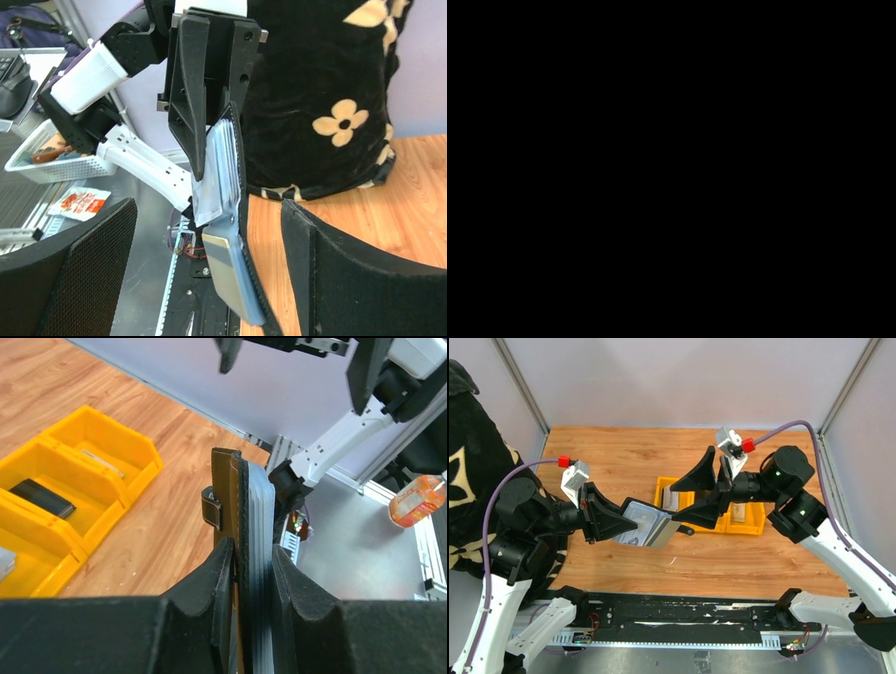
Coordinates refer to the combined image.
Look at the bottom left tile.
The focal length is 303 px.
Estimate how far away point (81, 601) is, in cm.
3.4
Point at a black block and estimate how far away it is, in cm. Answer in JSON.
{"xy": [42, 497], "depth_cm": 49.1}
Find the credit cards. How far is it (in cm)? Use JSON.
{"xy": [260, 513], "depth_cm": 11.0}
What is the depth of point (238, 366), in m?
0.804
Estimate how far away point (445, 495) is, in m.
0.826
